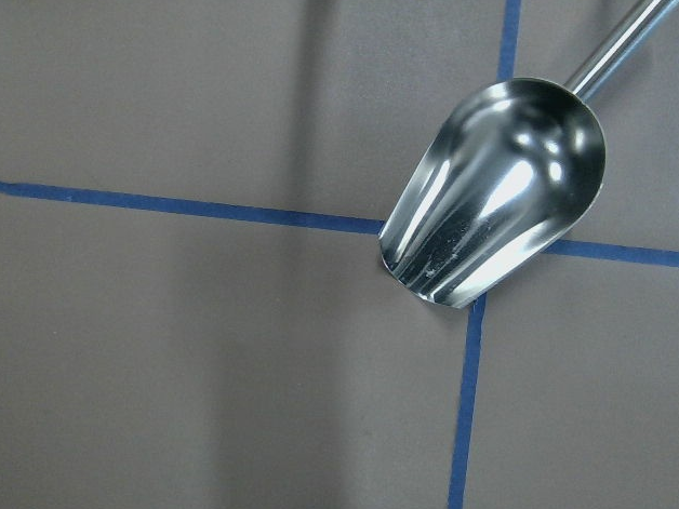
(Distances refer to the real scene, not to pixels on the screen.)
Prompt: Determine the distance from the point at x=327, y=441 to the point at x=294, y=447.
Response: approximately 23 millimeters

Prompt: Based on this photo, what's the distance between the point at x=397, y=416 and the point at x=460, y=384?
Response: approximately 47 millimeters

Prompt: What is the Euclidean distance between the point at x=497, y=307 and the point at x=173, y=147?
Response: approximately 245 millimeters

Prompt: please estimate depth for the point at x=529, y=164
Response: approximately 305 millimeters

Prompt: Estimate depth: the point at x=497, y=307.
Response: approximately 329 millimeters

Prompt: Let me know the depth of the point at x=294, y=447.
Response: approximately 339 millimeters

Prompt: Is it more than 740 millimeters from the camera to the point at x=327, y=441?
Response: no

